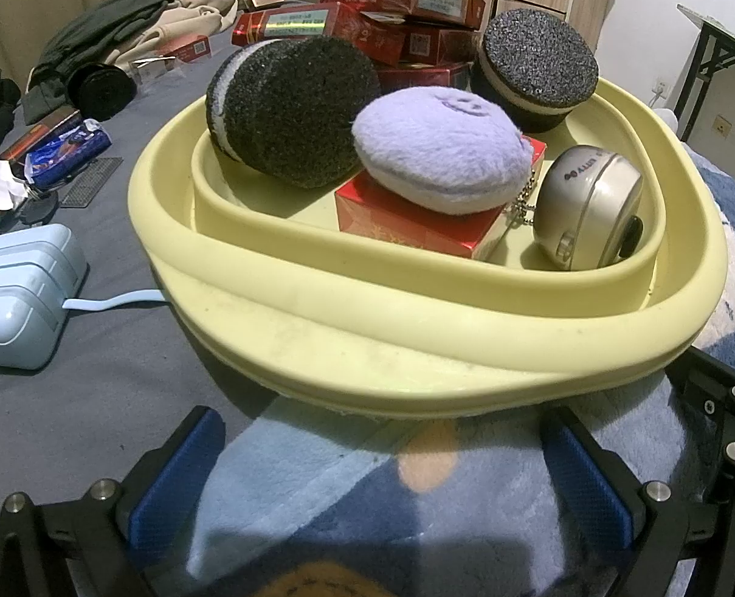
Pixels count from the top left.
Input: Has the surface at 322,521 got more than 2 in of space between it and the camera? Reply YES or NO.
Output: YES
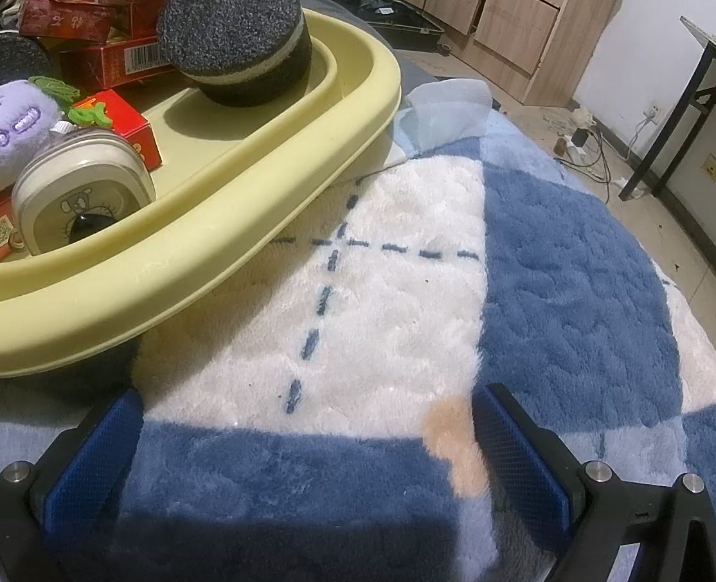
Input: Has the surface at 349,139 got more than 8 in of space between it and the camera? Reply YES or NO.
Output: NO
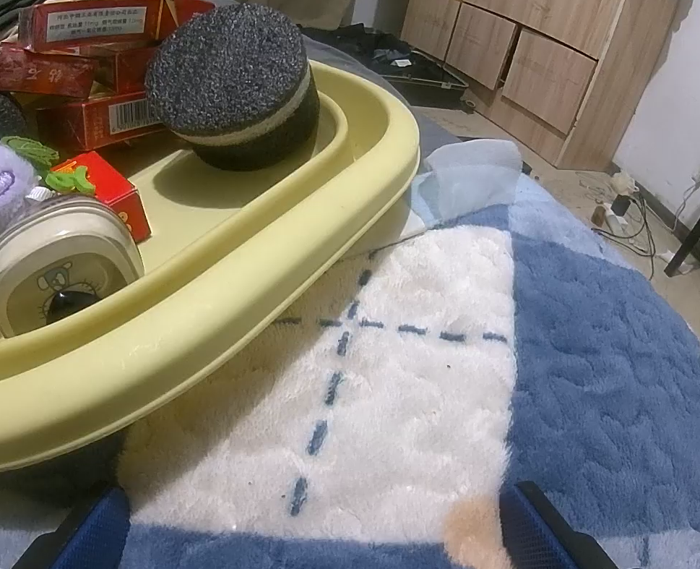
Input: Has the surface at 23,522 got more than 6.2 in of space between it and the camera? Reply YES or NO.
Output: NO
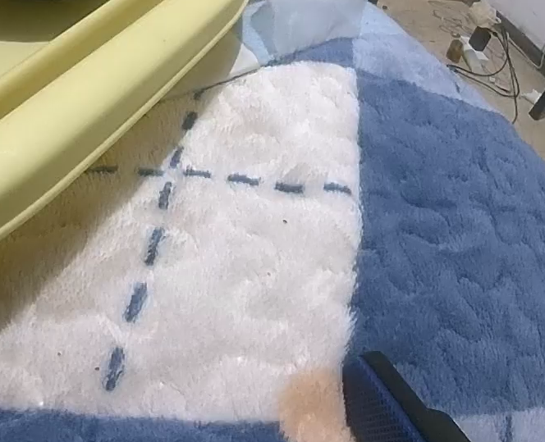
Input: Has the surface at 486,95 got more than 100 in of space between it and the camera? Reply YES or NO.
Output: NO
